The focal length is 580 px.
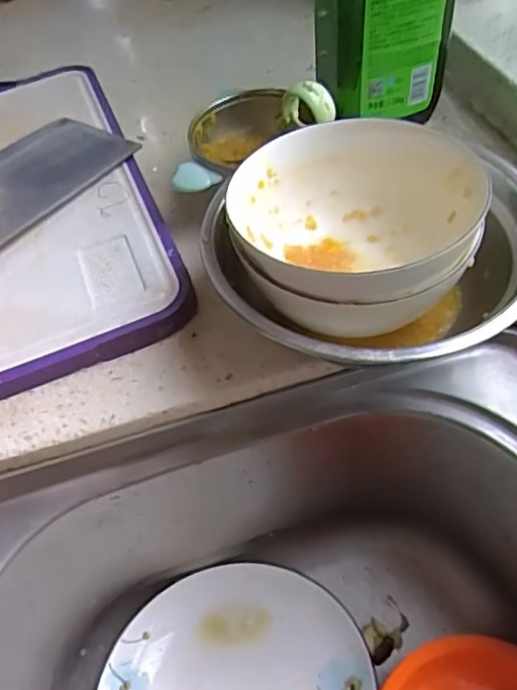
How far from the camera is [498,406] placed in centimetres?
35.2

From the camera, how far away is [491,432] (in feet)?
1.139

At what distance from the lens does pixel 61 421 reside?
1.138ft

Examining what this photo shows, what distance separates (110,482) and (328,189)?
0.232 m

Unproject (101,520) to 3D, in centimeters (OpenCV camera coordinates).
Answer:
(-10.1, 11.3, 37.2)

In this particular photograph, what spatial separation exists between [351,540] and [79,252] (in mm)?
307

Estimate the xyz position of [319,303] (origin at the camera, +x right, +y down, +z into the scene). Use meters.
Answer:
(0.031, -0.021, 0.291)

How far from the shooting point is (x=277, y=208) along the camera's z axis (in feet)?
1.207

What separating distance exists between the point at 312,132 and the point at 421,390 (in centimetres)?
17.5

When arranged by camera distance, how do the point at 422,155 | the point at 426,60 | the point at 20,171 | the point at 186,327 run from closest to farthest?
the point at 422,155, the point at 186,327, the point at 426,60, the point at 20,171

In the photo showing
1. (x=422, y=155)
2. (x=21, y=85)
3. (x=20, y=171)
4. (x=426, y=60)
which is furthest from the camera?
(x=21, y=85)

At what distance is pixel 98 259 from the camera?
1.351ft

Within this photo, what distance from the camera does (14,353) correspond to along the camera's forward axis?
366mm

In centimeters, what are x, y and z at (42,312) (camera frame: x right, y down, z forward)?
(-14.3, -2.1, 38.2)

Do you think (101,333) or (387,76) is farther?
(387,76)

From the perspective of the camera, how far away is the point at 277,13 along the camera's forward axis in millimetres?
681

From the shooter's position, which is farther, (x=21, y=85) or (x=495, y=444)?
(x=21, y=85)

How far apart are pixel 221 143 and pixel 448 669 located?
1.385ft

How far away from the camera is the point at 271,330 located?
0.951 ft

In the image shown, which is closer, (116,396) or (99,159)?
(116,396)

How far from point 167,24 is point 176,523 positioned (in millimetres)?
599

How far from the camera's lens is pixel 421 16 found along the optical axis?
0.410 metres

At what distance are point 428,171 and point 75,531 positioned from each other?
31.1cm
